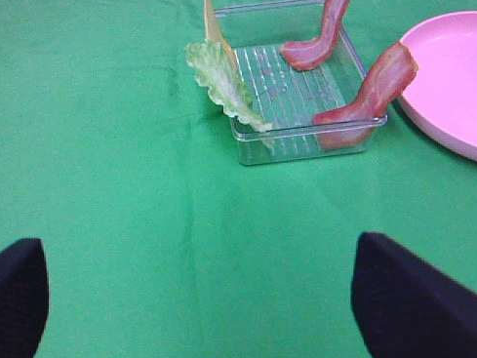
9.6 inches forward along the gripper axis — would that still leave it short of the green lettuce leaf? Answer yes or no. -> yes
How much further along its pointing direction must the tool tip go to reach the level of the tray located at x=288, y=96? Give it in inches. -> 15.2 inches
how far is the tray located at x=288, y=96 off the gripper centerline, left or right? Give it in inches. -> 3.9 inches to the right
